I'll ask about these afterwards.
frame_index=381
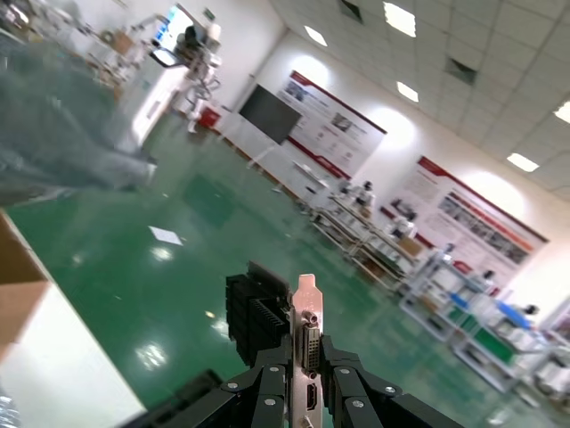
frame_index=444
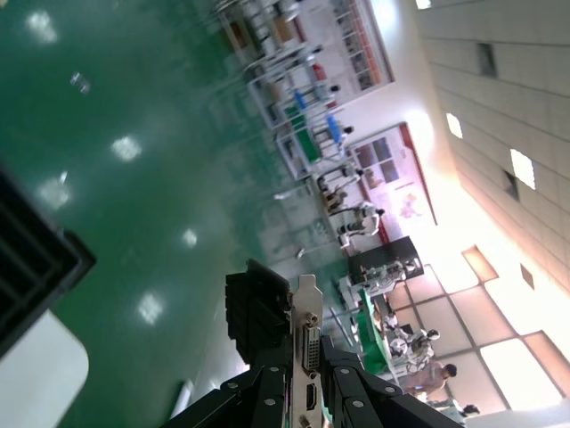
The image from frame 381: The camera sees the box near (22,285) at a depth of 0.46 m.
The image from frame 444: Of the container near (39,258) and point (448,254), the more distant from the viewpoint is point (448,254).
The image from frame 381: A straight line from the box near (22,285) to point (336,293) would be 4.31 m long.
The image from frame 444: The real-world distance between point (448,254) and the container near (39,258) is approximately 10.24 m.
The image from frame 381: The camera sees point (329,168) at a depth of 8.21 m.
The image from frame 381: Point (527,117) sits 5.38 m from the camera.
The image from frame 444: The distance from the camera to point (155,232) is 2.22 m.
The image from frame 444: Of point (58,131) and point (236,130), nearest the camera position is point (58,131).
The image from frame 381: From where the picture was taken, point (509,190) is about 7.34 m away.
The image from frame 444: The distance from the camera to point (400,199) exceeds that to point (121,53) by 6.49 m.
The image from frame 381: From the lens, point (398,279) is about 6.63 m away.
